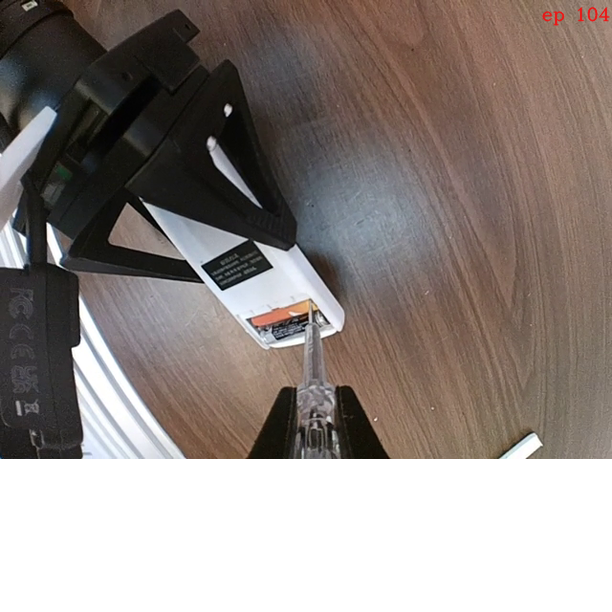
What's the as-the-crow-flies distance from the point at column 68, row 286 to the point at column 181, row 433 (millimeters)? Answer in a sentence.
The straight-line distance between the point at column 68, row 286 and the point at column 181, row 433 is 196 millimetres.
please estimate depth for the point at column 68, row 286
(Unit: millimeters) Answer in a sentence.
The distance between the lens and the point at column 68, row 286 is 67 millimetres.
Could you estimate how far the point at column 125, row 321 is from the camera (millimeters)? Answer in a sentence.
Looking through the camera, the point at column 125, row 321 is about 187 millimetres away.
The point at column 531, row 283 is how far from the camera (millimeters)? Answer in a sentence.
The z-distance from the camera to the point at column 531, row 283 is 188 millimetres.
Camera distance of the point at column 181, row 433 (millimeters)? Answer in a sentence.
The camera is separated from the point at column 181, row 433 by 199 millimetres.
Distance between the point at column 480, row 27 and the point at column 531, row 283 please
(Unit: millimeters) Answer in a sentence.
The distance from the point at column 480, row 27 to the point at column 531, row 283 is 177 millimetres.
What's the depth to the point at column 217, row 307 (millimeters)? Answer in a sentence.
Looking through the camera, the point at column 217, row 307 is about 186 millimetres away.
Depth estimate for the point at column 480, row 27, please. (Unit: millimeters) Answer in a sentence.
From the lens, the point at column 480, row 27 is about 166 millimetres away.
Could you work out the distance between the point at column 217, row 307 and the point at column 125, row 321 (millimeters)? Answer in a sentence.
The distance separating the point at column 217, row 307 and the point at column 125, row 321 is roughly 69 millimetres.
